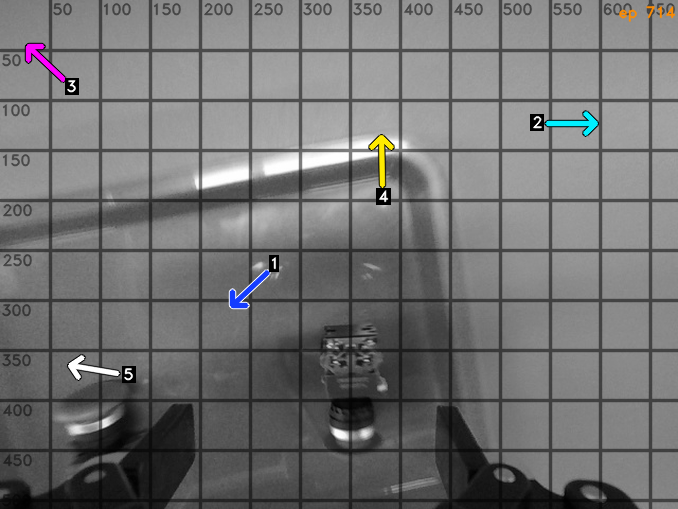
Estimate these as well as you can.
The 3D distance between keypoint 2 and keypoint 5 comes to 0.380m.
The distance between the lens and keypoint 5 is 0.267m.
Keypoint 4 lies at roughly 0.235m from the camera.
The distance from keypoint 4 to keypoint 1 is 0.141m.
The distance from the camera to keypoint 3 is 0.244m.
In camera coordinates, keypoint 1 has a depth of 0.267m.
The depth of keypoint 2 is 0.268m.
